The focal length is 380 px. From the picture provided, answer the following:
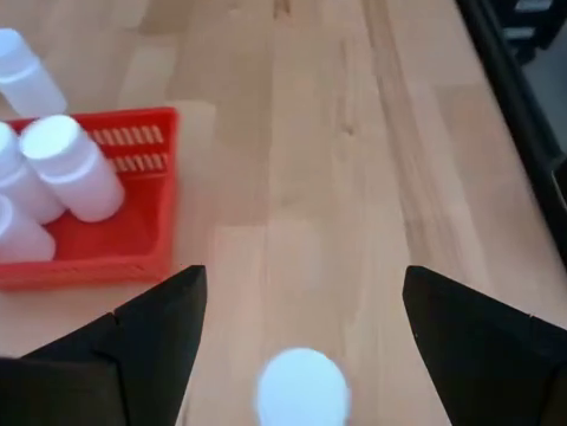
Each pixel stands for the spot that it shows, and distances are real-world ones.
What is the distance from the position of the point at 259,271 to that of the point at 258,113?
149 millimetres

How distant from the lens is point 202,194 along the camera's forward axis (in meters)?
0.287

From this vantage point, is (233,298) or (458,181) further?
(458,181)

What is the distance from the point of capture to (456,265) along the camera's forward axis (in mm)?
248

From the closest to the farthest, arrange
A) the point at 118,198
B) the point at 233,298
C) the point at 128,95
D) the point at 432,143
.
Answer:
1. the point at 233,298
2. the point at 118,198
3. the point at 432,143
4. the point at 128,95

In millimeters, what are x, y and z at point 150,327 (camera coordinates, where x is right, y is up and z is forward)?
(-24, -21, 68)

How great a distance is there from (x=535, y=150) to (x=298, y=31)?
0.244 meters

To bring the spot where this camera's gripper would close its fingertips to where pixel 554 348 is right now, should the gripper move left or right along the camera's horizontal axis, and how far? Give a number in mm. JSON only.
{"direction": "right", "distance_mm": 40}

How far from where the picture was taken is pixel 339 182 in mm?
287

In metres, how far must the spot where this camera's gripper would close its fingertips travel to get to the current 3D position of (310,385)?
0.060

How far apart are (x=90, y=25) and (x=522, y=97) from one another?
445mm

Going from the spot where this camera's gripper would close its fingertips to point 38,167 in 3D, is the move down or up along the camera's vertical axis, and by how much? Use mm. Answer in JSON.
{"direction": "up", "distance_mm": 47}

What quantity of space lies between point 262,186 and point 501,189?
0.169 m

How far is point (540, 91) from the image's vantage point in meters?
0.323

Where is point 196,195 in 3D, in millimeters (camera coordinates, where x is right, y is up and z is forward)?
(-66, 13, 288)

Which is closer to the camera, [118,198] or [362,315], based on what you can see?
[362,315]

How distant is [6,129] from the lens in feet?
0.748

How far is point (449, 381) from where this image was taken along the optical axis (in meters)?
0.083

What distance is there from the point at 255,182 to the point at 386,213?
98 mm

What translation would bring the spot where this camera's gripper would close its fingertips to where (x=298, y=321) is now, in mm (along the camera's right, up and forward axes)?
(5, -46, 123)

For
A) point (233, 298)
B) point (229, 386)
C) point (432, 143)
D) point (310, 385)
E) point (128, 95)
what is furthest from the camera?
point (128, 95)

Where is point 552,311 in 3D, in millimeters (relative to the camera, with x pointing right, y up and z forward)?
(156, -58, 230)

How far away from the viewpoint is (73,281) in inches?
9.42

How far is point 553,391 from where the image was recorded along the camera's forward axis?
5.8 centimetres

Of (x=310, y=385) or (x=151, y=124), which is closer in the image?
(x=310, y=385)

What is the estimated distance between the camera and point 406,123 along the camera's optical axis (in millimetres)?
316

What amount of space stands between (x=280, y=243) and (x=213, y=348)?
81mm
